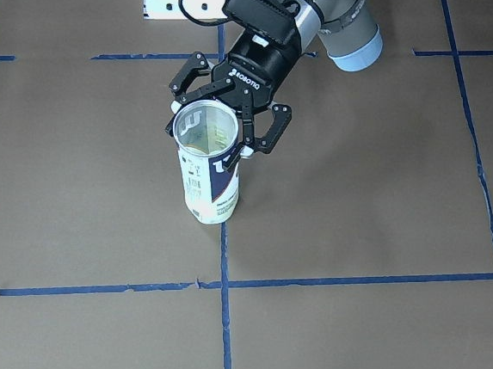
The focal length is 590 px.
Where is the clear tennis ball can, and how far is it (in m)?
(206, 131), 0.760 m
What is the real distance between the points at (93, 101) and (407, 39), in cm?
53.8
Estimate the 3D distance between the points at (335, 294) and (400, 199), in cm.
18.2
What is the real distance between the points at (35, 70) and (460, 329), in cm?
76.9
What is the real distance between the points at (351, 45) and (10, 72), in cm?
55.4
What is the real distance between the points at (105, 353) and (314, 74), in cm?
54.6
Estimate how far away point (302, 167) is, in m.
0.920
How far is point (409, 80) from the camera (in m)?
0.997
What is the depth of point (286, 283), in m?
0.839
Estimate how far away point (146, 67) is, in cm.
97.7
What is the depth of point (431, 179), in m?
0.922
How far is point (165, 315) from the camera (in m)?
0.814
